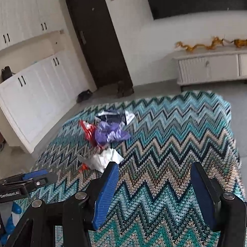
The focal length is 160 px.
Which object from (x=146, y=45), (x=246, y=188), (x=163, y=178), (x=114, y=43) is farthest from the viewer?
(x=114, y=43)

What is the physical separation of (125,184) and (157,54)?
1624 mm

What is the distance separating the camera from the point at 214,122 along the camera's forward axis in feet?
1.09

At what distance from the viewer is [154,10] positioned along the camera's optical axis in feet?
4.17

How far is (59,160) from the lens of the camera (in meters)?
0.46

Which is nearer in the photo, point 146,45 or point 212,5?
point 212,5

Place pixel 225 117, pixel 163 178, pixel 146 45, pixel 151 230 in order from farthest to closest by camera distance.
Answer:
1. pixel 146 45
2. pixel 225 117
3. pixel 163 178
4. pixel 151 230

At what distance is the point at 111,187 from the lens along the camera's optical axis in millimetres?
103

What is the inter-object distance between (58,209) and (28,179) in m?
0.16

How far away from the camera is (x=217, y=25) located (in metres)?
1.15

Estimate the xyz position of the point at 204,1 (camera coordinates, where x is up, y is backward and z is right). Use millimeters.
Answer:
(1224, -1035, 718)

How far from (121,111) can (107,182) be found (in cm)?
43.1

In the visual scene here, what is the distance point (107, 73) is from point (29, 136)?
1.67m

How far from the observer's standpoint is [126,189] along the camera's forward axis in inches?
11.25

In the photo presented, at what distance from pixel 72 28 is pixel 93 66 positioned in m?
0.86

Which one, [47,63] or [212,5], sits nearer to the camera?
[212,5]

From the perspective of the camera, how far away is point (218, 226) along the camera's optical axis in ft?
0.18

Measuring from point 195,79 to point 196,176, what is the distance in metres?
1.47

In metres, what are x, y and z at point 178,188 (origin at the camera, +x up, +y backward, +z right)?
(-0.113, -0.241, 0.092)

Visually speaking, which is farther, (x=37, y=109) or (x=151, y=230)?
(x=37, y=109)

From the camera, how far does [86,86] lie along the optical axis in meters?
2.78

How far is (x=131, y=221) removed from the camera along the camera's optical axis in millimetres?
223

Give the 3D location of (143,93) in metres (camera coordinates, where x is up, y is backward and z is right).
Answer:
(0.356, -1.838, 0.229)
